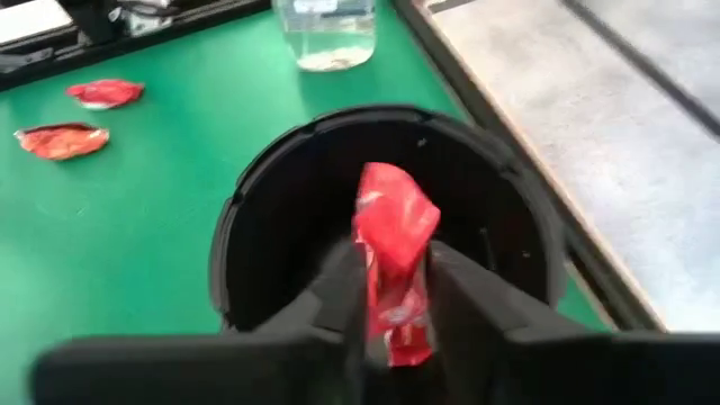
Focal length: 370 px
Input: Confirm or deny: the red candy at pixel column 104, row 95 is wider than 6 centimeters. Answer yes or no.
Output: No.
